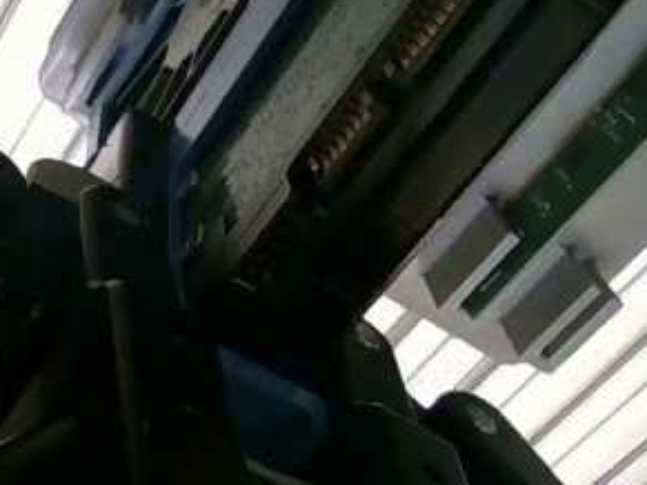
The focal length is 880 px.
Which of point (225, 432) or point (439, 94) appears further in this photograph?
point (439, 94)

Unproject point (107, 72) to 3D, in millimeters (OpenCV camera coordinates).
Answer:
(-63, -50, 253)

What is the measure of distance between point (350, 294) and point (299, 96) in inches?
1.10

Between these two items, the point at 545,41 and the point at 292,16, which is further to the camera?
the point at 292,16

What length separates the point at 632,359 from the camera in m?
0.354

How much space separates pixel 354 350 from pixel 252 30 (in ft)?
0.174

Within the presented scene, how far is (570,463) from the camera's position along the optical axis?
38.1 centimetres

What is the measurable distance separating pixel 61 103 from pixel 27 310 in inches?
7.15

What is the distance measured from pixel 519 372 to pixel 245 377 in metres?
0.260

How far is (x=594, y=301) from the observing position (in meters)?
0.310

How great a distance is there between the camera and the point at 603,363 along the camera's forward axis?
0.355 meters

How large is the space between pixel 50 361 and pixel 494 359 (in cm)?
26.1

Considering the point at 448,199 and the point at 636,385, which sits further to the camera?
the point at 636,385

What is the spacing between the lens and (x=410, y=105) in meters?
0.111

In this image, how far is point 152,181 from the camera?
135mm

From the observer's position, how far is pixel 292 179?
11.7 cm

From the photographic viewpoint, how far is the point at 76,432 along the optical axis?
0.279 feet

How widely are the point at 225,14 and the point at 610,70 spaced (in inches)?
6.43

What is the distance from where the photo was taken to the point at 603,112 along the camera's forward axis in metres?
0.290

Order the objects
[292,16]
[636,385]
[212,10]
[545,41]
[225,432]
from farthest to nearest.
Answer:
1. [636,385]
2. [212,10]
3. [292,16]
4. [545,41]
5. [225,432]

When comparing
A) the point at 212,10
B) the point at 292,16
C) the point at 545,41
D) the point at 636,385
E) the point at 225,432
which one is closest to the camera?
the point at 225,432

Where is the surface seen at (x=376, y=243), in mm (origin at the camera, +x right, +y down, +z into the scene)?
(7, 0, 118)

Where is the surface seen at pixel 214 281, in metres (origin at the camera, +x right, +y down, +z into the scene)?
(-0.015, 0.005, 0.119)
